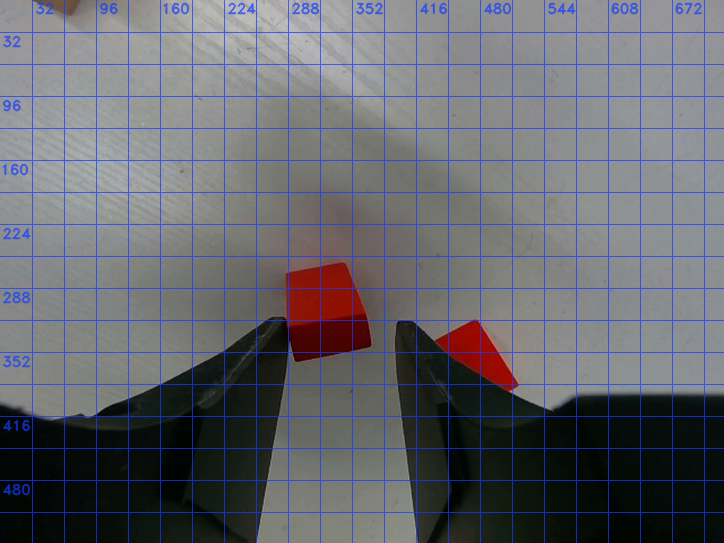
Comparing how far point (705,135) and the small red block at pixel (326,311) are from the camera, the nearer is the small red block at pixel (326,311).
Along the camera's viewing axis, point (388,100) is 16.2 centimetres out.
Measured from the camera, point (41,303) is 16.8 centimetres away.
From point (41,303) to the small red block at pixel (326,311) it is 11.5 centimetres.
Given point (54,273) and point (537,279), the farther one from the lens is point (537,279).
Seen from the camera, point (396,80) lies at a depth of 16.0 centimetres.
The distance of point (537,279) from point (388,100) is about 10.4 centimetres.
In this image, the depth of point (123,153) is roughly 15.4 centimetres.
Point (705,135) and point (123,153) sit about 23.4 centimetres from each other.
